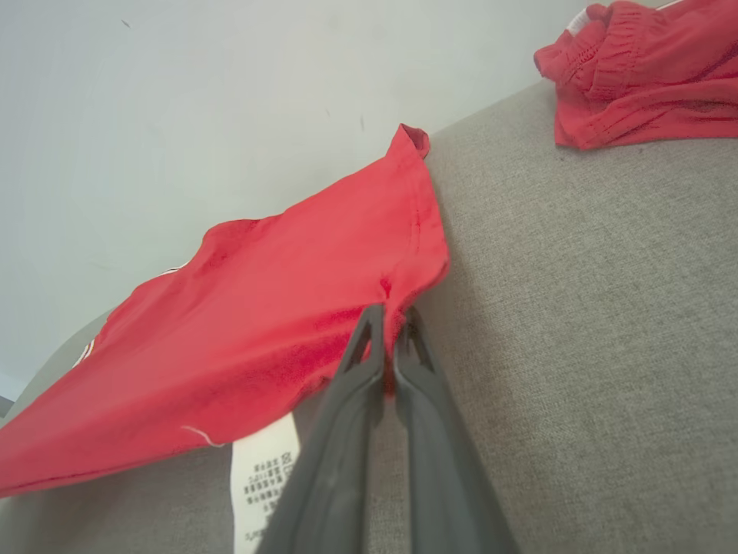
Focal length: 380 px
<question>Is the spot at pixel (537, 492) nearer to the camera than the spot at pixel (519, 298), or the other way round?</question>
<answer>The spot at pixel (537, 492)</answer>
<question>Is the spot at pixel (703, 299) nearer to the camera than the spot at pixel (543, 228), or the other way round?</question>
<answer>The spot at pixel (703, 299)</answer>
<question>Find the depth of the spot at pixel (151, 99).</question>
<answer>50.1 cm</answer>
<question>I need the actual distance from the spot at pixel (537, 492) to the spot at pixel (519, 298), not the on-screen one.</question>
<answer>7.7 cm</answer>
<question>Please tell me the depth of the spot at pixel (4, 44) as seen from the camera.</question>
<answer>46.8 cm</answer>
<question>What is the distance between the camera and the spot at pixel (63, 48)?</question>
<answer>46.5 cm</answer>
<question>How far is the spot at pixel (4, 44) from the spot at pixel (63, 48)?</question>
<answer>7.8 cm</answer>
